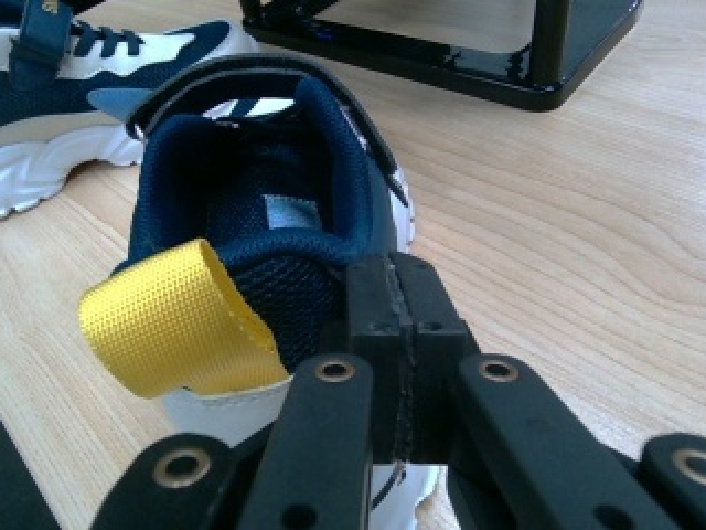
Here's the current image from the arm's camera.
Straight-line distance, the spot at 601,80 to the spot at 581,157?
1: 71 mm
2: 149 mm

1

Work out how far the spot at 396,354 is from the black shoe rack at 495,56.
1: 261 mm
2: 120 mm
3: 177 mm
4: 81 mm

1

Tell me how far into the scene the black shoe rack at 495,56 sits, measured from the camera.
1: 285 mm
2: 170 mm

1

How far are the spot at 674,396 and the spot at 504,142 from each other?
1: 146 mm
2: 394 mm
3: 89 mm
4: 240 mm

1

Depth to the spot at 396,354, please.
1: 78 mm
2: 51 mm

1

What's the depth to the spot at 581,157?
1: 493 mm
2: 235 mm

2

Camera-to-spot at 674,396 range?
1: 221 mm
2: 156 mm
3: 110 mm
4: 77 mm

2

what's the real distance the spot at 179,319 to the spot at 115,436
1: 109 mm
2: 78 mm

1

